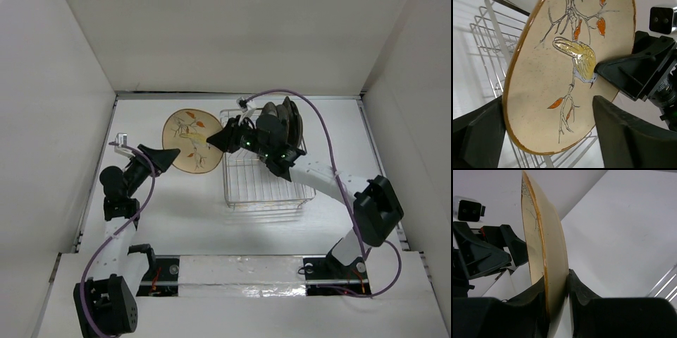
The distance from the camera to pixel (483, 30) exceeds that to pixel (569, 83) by 288 mm.
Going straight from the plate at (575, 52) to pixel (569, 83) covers 33 mm.
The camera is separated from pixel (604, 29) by 203 mm.
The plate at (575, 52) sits 181 mm from the camera.
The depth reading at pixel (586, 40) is 188 mm.
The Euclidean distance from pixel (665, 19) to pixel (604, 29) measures 144 mm.
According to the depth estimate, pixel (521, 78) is 131 mm from the camera.
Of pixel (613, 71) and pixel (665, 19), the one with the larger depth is pixel (665, 19).
